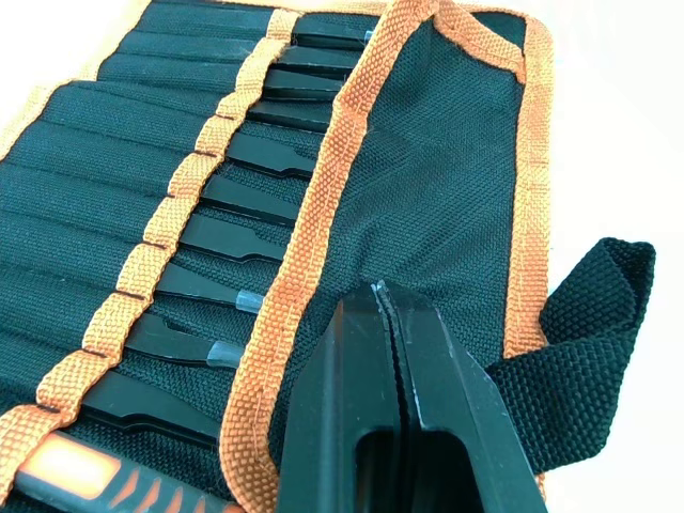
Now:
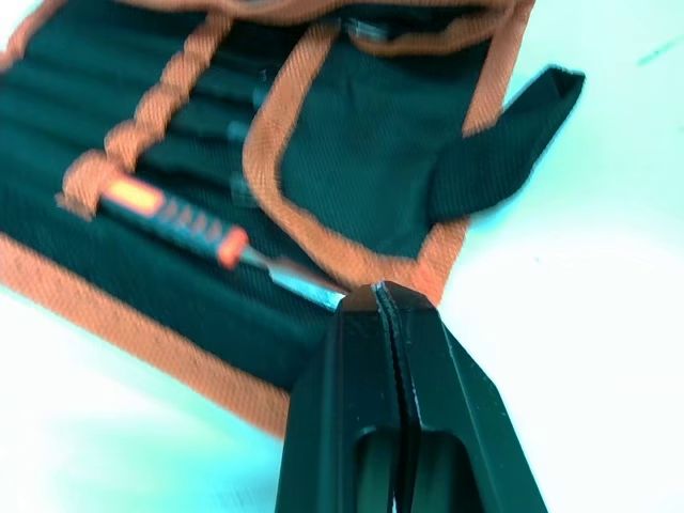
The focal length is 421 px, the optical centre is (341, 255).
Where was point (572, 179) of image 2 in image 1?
[671, 389]
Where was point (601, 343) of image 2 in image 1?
out of view
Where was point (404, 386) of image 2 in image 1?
on the gripper
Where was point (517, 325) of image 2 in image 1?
out of view
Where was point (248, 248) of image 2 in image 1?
out of view
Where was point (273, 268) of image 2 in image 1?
out of view
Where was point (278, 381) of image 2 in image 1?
out of view
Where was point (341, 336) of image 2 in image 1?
on the gripper
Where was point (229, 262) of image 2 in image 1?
out of view
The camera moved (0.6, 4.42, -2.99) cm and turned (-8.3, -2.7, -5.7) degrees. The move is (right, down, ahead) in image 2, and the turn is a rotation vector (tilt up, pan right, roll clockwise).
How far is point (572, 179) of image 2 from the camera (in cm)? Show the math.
In image 1: (671, 389)
Lens distortion: too large to triangulate
Depth by eye: about 11.7 cm
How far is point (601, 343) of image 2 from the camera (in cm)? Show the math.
In image 1: out of view, so can't triangulate
Depth by eye: about 10.1 cm
